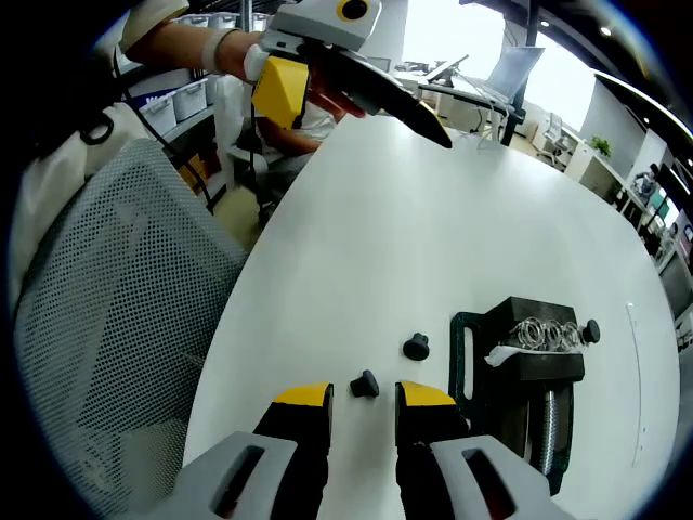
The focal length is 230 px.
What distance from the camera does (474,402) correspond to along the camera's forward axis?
128 mm

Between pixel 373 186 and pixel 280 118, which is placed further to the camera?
pixel 373 186

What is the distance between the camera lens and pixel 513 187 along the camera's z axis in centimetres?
29.9

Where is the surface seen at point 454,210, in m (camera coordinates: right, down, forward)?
(0.116, -0.075, 0.248)

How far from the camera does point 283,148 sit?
2.373ft

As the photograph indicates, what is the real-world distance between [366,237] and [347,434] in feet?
0.550

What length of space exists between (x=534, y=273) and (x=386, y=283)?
174 millimetres

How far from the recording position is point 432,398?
82mm

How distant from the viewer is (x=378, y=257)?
20.3cm

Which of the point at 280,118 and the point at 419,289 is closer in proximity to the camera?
the point at 280,118

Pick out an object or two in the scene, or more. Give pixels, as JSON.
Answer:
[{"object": "mesh office chair", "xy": [120, 282]}]

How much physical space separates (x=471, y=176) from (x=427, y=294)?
241 mm

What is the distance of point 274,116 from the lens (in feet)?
0.226

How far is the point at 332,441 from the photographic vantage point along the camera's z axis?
119 mm

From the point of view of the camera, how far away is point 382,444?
118 millimetres

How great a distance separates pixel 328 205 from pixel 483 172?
0.270 meters

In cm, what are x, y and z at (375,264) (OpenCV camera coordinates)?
(1.6, -0.8, 19.8)

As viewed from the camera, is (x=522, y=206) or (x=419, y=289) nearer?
(x=419, y=289)
